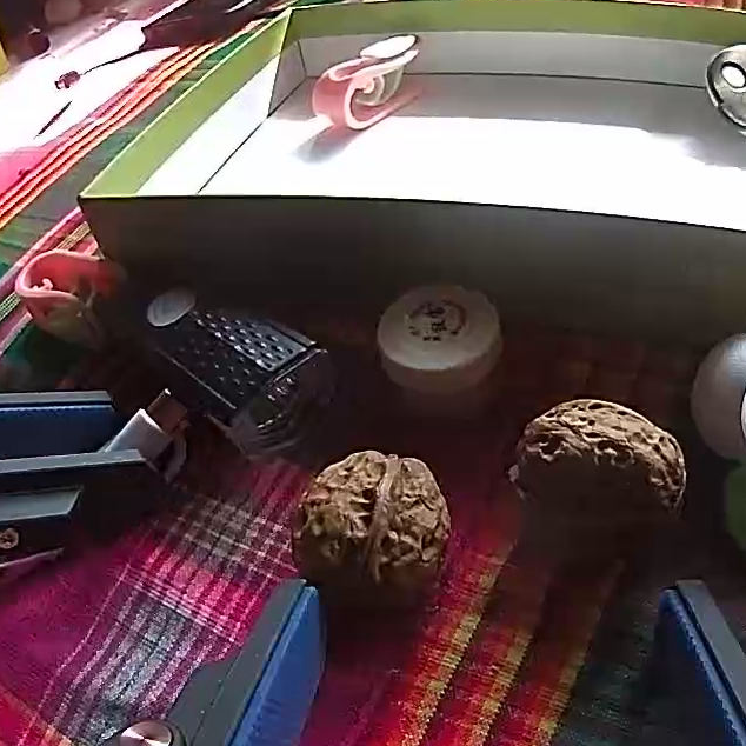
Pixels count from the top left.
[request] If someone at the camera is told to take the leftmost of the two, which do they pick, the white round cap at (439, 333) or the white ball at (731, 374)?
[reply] the white round cap
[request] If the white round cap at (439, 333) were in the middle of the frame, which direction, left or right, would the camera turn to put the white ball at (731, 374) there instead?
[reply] right
